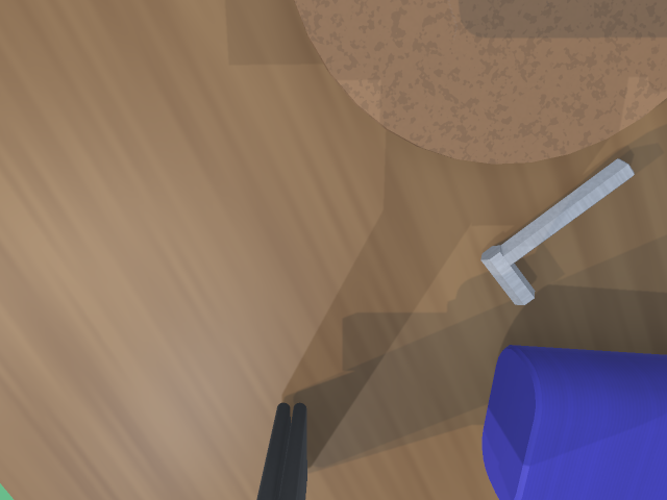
**how far the charger at pixel (576, 425) from the hex key at pixel (547, 226)
Answer in inches. Digits only.**
1.5

**depth of the hex key at pixel (547, 226)
Answer in inches. Digits only.**
3.5

**In this picture, how far from the camera is pixel (236, 261) in inches? Digits only.**
3.7

**What's the z-distance of pixel (630, 464) from the camera in inches? Digits only.**
3.3

**What depth would a depth sensor at the camera report for pixel (100, 109) in inches? Digits only.**
3.4

**Of pixel (75, 447) and pixel (625, 88), is the latter farther from the camera?**
no

**What's the camera's distance to the charger at pixel (576, 425) in inches? Digits only.**
3.2

